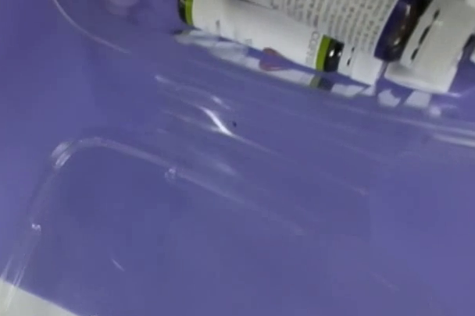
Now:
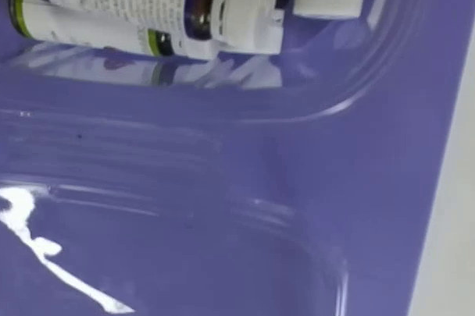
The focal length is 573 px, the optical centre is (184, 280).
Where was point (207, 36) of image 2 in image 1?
[395, 58]
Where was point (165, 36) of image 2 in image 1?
[335, 51]
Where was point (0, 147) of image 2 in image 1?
[116, 119]
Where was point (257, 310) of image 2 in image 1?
out of view
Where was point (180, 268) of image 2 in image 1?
[270, 283]
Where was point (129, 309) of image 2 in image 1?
[202, 312]
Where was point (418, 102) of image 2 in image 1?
out of view
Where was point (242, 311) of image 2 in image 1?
out of view
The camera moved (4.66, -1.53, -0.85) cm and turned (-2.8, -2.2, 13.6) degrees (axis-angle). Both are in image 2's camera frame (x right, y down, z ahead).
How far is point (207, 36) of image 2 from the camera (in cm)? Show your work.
Match in image 1: (395, 58)
Lens distortion: small
Without the rotation = (395, 58) rotated by (2.8, 2.2, -13.6) degrees = (361, -26)
Disparity in x = 361 - 207 = 154 px
Pixels from centre = 361 - 184 = 177 px
Depth = (focal length * move right - pixels from centre * move ahead) / disparity = (573 * 4.66 - 177 * (-0.85)) / 154 = (2670.18 - (-150.45)) / 154 = 2820.63 / 154 = 18.3 cm
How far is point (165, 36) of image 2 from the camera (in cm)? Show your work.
Match in image 1: (335, 51)
Lens distortion: small
Without the rotation = (335, 51) rotated by (2.8, 2.2, -13.6) degrees = (299, -17)
Disparity in x = 299 - 165 = 134 px
Pixels from centre = 299 - 184 = 115 px
Depth = (focal length * move right - pixels from centre * move ahead) / disparity = (573 * 4.66 - 115 * (-0.85)) / 134 = (2670.18 - (-97.75)) / 134 = 2767.93 / 134 = 20.7 cm
